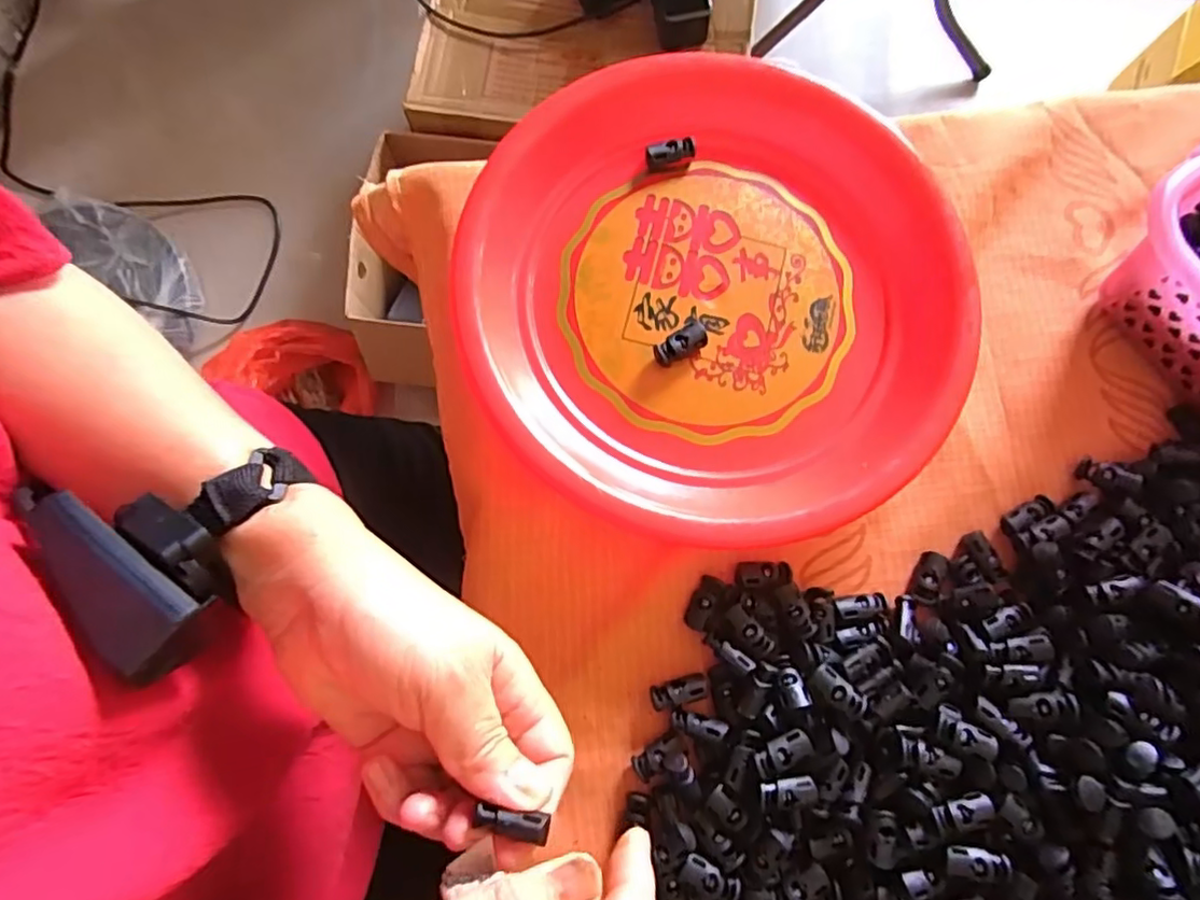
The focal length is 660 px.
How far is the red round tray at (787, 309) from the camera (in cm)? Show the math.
Endpoints: (451, 299), (978, 299)
Real span ≈ 27.3 cm
Span in the image = 978 - 451 = 527 px
Depth = focal length * real span / span in the image = 660 * 27.3 / 527 = 34.2 cm
